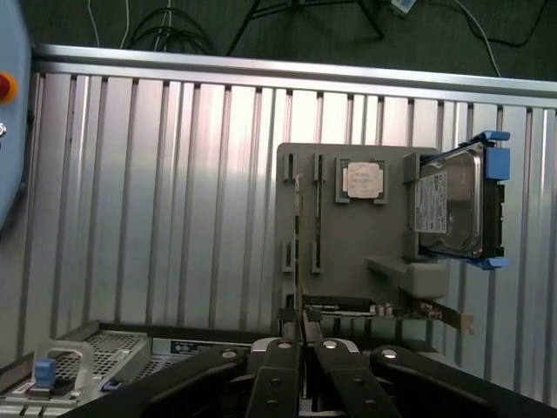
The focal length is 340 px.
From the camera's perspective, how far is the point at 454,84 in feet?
1.470

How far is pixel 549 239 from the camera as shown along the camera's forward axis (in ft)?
1.470

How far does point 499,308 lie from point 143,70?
55.8 centimetres

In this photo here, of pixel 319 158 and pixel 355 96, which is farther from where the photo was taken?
pixel 355 96

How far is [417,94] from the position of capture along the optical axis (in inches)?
17.64

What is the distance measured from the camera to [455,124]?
0.449m

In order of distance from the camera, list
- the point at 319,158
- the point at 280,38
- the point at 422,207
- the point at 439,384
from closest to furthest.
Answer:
the point at 439,384 < the point at 422,207 < the point at 319,158 < the point at 280,38

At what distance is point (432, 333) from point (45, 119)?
22.42 inches

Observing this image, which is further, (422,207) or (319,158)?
(319,158)

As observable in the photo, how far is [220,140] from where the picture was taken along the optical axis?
0.442 m

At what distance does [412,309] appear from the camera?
1.302 feet

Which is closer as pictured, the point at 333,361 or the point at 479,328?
the point at 333,361

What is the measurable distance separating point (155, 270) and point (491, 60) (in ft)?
4.933

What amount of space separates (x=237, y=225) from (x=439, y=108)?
0.310 m

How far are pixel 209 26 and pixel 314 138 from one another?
1119 mm

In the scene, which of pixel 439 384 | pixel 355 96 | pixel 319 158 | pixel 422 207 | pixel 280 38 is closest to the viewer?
pixel 439 384

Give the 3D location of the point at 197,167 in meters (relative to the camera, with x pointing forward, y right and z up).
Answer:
(0.440, -0.103, 0.059)

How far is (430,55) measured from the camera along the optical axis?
1.328 metres

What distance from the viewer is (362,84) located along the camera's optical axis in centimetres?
44.7

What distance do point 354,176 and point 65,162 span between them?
1.209 feet

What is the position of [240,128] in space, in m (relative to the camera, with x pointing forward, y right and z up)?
(0.443, -0.048, 0.110)

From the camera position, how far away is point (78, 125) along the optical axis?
1.437 feet

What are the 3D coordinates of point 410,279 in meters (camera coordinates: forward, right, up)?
(0.300, 0.117, -0.059)
